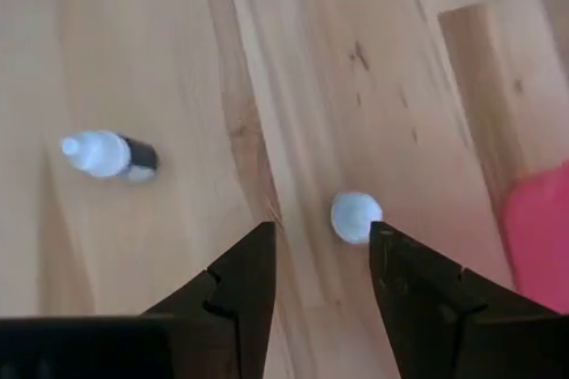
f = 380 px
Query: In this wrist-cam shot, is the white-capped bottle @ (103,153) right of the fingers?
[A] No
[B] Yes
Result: [A] No
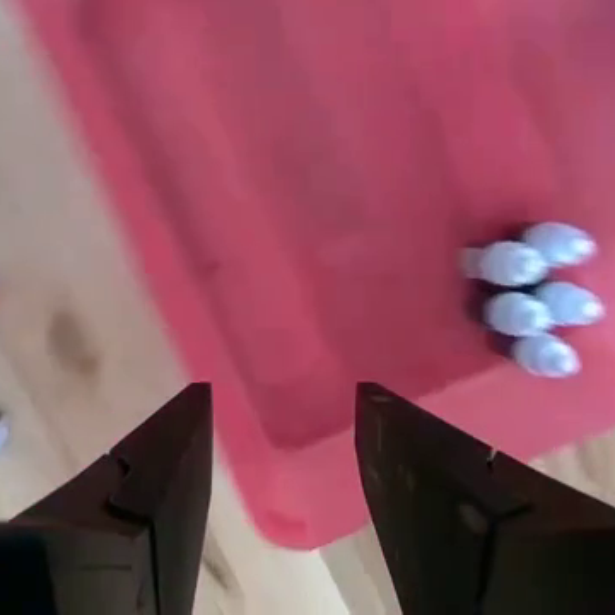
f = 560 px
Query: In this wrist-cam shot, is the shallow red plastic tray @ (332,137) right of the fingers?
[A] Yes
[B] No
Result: [A] Yes
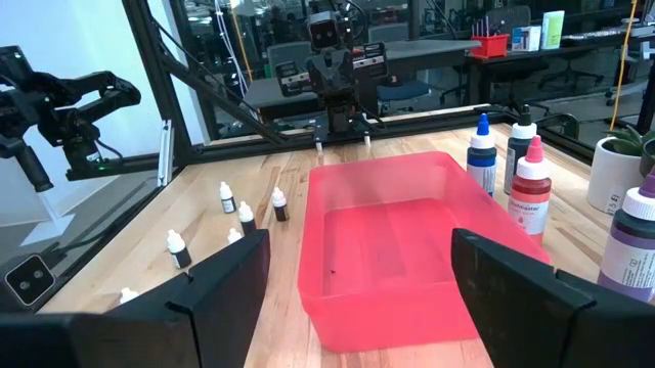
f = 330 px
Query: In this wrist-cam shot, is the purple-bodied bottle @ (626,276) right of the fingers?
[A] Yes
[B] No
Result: [A] Yes
